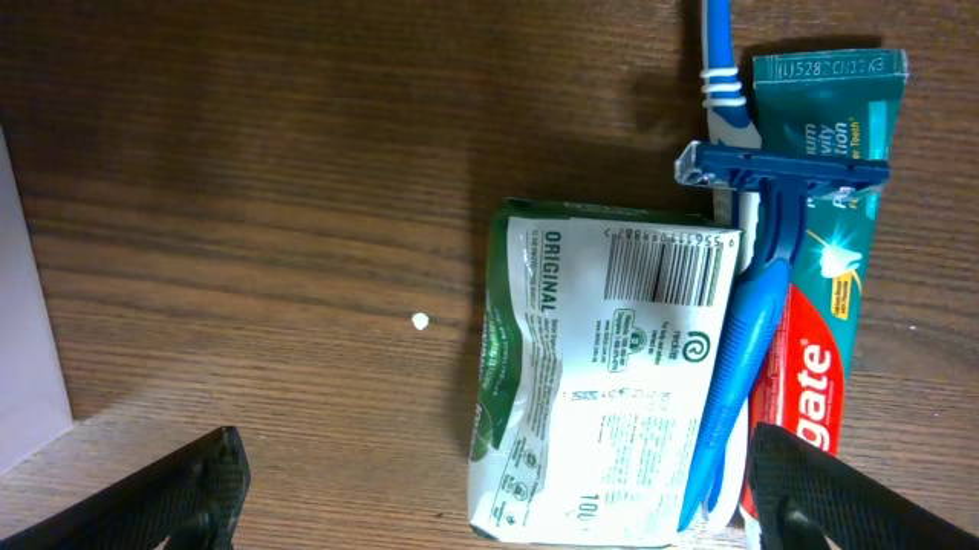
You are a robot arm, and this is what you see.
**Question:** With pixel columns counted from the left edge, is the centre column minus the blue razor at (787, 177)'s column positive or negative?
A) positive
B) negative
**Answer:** B) negative

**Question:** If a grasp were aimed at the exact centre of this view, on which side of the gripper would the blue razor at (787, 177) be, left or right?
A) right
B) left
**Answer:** A) right

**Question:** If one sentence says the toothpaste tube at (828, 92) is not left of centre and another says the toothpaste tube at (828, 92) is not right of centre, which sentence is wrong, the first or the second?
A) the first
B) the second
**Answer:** B) the second

